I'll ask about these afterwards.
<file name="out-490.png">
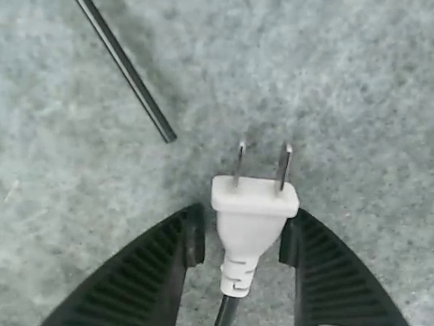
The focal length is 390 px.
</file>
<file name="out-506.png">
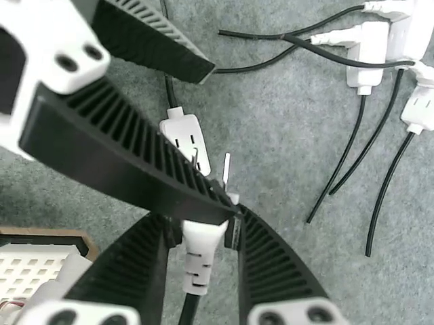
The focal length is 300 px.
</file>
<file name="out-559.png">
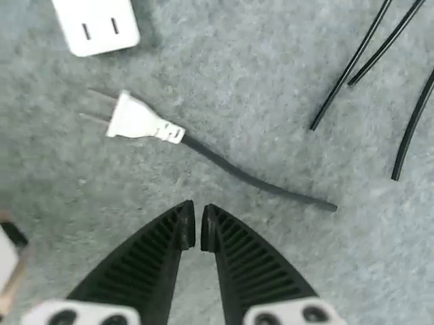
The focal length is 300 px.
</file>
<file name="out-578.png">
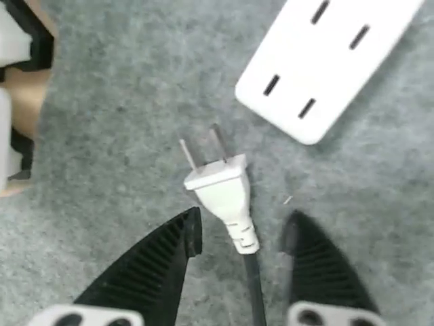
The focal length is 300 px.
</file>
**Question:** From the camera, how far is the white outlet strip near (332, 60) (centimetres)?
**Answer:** 8.8

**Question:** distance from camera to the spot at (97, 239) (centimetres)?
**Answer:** 15.7

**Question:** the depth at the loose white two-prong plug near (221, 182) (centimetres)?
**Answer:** 11.7

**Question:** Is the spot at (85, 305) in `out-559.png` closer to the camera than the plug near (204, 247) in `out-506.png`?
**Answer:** yes

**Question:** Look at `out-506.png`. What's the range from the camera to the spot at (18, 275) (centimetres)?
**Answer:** 22.3

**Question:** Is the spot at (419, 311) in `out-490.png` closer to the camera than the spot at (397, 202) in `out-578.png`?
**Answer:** no

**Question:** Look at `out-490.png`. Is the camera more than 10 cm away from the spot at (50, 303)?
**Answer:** yes

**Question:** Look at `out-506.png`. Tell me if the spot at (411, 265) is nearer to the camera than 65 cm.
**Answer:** yes

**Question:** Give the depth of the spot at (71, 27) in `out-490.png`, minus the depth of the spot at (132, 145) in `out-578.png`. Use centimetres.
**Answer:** -2.8

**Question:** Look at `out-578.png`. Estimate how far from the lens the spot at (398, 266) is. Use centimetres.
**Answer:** 12.5

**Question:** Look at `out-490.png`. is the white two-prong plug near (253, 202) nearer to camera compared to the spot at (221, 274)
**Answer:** yes

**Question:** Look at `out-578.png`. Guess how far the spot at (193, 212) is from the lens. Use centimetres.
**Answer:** 12.1

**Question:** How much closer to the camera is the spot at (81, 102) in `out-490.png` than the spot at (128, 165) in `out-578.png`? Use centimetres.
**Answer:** 2.4

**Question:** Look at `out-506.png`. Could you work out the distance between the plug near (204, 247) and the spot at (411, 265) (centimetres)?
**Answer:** 32.0

